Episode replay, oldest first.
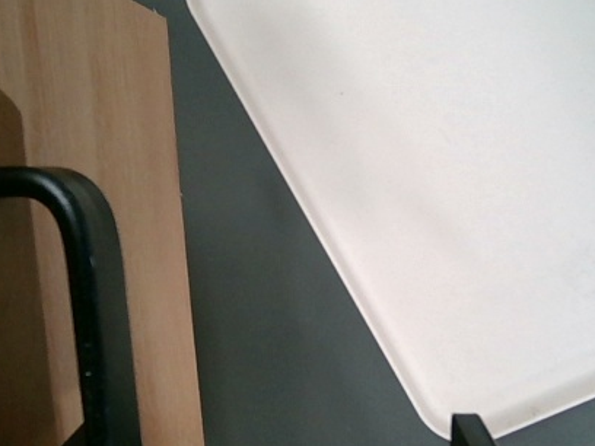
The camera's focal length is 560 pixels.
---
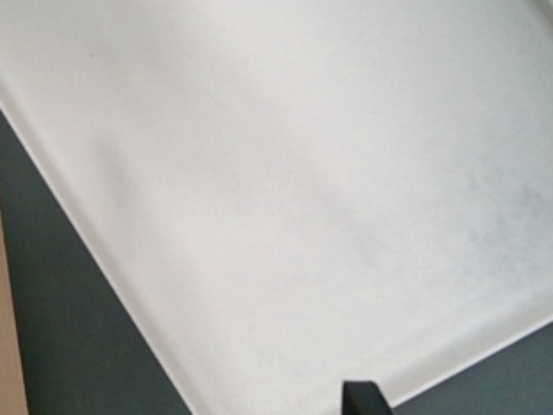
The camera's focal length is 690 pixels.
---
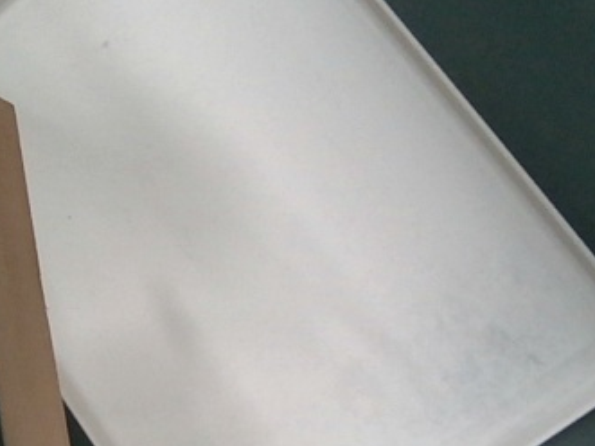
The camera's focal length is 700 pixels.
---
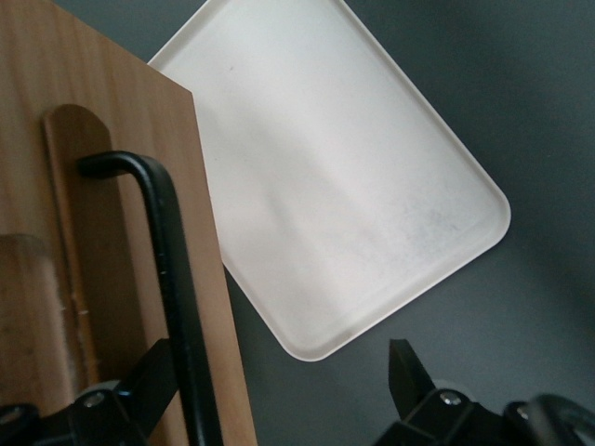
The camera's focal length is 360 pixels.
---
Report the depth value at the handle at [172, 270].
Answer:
about 12 centimeters
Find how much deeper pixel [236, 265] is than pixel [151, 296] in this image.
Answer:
about 25 centimeters
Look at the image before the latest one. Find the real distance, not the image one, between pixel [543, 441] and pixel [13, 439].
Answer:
about 26 centimeters
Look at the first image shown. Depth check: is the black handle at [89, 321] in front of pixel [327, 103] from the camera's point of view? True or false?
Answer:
true
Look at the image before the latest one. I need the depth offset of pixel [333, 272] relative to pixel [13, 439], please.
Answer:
about 18 centimeters
